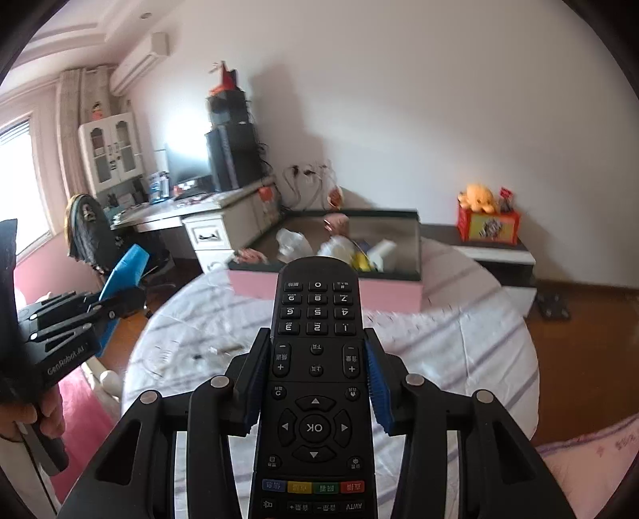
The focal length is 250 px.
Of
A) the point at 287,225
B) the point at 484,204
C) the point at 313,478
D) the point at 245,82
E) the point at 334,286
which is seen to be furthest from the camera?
the point at 245,82

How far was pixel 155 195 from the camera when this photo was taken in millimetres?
1811

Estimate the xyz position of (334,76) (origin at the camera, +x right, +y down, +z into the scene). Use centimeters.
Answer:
(10.6, -107.2, 101.7)

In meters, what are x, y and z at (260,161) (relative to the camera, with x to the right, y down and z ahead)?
(-0.328, -0.671, 1.349)

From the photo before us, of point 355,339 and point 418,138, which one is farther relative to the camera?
point 418,138

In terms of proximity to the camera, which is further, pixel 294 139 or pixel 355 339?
pixel 294 139

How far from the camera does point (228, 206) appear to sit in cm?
113.2

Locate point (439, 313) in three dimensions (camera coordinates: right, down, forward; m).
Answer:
(0.152, 0.049, 0.272)

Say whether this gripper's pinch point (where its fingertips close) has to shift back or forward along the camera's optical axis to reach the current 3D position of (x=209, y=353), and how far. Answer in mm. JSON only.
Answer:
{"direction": "forward", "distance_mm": 142}

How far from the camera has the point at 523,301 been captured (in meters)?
0.897

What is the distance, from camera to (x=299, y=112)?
47.03 inches

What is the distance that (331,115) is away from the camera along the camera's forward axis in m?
1.152

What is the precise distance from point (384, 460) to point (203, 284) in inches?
15.65

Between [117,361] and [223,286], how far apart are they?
5.157ft

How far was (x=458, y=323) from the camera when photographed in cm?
25.0

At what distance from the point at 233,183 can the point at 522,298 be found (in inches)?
63.48

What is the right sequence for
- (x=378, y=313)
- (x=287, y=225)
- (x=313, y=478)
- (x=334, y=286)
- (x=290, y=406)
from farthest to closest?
(x=287, y=225) > (x=378, y=313) > (x=334, y=286) > (x=290, y=406) > (x=313, y=478)

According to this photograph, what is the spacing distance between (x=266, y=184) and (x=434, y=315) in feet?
4.410

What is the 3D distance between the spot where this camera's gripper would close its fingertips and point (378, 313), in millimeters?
183

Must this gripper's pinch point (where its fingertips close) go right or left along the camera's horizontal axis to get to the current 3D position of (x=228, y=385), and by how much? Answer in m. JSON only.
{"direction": "left", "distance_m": 0.030}

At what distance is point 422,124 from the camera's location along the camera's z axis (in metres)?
1.017

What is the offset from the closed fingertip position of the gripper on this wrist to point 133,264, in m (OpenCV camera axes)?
(-0.150, -0.044, 0.034)

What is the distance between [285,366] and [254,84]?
165.1 cm

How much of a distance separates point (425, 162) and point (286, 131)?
2.670 feet

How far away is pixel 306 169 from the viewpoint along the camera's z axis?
4.496ft

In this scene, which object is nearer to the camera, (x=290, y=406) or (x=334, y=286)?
(x=290, y=406)

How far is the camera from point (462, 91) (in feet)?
2.712
